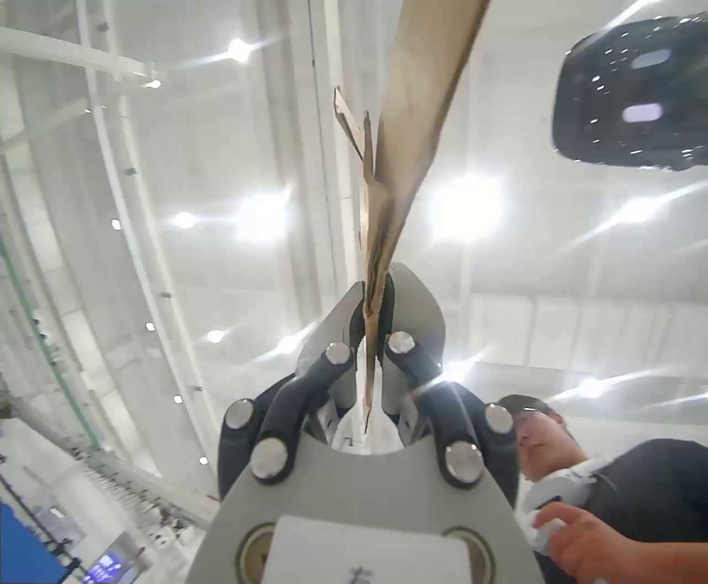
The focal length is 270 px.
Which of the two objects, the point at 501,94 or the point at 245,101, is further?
the point at 245,101

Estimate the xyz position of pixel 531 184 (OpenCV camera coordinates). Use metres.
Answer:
(1.814, -1.066, 2.822)

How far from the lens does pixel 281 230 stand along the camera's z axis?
13.156ft

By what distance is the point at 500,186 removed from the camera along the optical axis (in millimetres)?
2976

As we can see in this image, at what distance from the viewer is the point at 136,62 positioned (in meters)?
3.04

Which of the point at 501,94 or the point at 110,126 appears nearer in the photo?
the point at 501,94

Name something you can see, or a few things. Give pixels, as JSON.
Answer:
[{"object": "person", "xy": [602, 486]}]

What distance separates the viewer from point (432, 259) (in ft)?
12.21

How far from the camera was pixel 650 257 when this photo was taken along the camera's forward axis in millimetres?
2532

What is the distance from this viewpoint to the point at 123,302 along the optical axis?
4.04 metres

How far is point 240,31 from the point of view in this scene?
3174mm

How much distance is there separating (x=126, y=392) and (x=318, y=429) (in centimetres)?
629.4

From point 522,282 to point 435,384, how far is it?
3.73 metres

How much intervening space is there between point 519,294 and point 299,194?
3313mm

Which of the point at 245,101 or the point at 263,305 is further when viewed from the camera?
the point at 263,305

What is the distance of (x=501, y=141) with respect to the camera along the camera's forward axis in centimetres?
280.4

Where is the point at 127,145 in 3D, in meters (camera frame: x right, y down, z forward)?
(-3.240, -1.922, 3.387)

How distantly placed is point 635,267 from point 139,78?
20.611 feet
